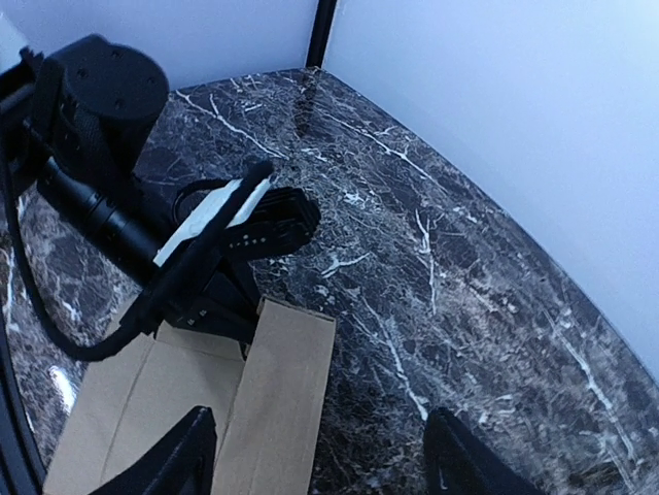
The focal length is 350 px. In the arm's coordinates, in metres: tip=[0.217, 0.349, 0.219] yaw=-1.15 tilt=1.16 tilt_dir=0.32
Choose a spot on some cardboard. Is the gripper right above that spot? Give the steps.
Cardboard: pixel (264, 399)
Going straight down, the gripper lands at: (281, 459)
Offset right in the picture ≈ -0.011 m
Offset up in the picture ≈ 0.034 m
Picture right, in the arm's axes = (cos(yaw), sin(yaw)) = (cos(-1.15), sin(-1.15)) = (0.408, -0.913)
Picture up, in the arm's axes = (-sin(yaw), cos(yaw)) = (0.913, 0.408)
Move = offset right × picture right + offset up × picture up = -0.011 × (0.408, -0.913) + 0.034 × (0.913, 0.408) = (0.027, 0.024) m
Goal = tip + move = (0.217, 0.349) + (0.027, 0.024) = (0.244, 0.373) m
Distance to move = √(0.027² + 0.024²) = 0.036 m
Lined up (within 0.02 m)? 0.036 ≥ 0.02, so no
